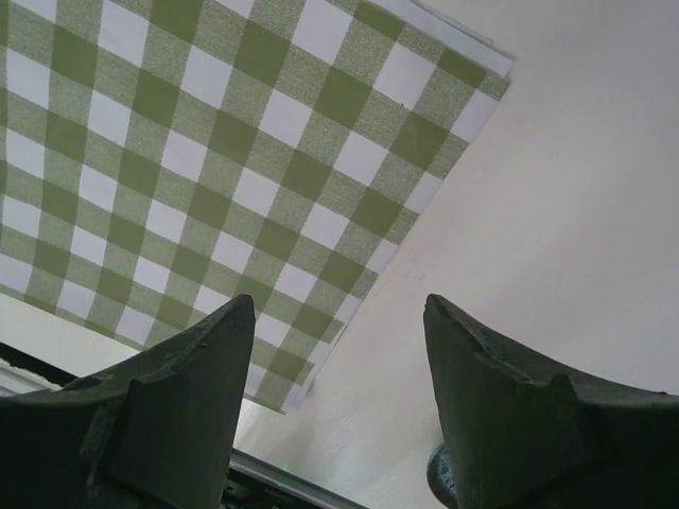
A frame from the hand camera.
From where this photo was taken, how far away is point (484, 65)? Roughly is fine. 21cm
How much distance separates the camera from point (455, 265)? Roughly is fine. 27cm
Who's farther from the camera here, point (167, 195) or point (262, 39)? point (167, 195)
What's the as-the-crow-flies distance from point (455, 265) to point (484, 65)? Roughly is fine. 12cm
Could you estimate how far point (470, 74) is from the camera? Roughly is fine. 21cm
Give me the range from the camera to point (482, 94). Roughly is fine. 22cm
